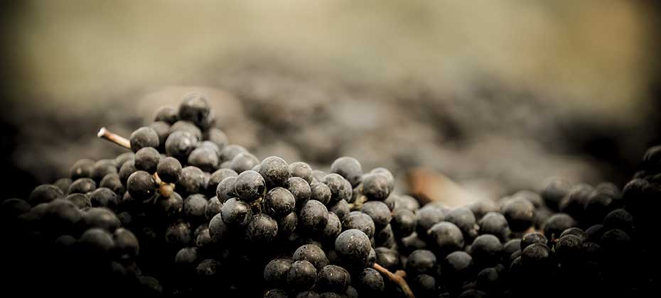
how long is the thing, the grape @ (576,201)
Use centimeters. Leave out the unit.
1.4
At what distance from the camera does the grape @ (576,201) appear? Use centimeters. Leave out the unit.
20.3
